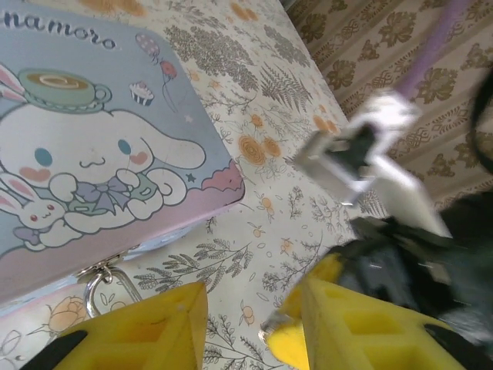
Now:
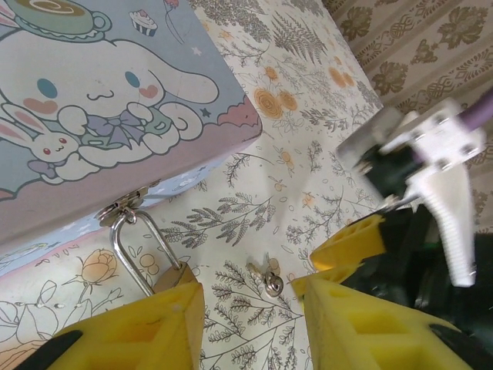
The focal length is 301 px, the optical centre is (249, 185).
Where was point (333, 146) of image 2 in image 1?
[314, 192]
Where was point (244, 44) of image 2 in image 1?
[232, 93]
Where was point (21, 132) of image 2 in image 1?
[12, 200]
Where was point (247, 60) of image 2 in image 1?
[234, 108]
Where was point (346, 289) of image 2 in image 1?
on the gripper
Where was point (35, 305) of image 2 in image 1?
out of view
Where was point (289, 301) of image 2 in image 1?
[261, 351]
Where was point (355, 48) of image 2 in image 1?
[339, 96]
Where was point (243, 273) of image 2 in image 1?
[215, 321]
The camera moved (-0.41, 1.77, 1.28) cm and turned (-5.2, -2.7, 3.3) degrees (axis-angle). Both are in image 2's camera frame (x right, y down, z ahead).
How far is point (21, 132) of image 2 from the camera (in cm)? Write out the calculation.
In image 1: (12, 200)
Lens distortion: small
With the camera's turn undone = (12, 200) rotated by (5.2, 2.7, -3.3) degrees = (35, 185)
Disparity in y = 185 - 132 = 53 px
Pixels from centre = 185 - 185 = 0 px
Depth = (focal length * move down - pixels from centre * move ahead) / disparity = (301 * 1.77 - 0 * 1.28) / 53 = (532.77 - 0) / 53 = 532.77 / 53 = 10.1 cm
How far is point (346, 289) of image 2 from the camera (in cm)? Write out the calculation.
In image 1: it moves with the camera, so can't triangulate
Depth ≈ 8.1 cm
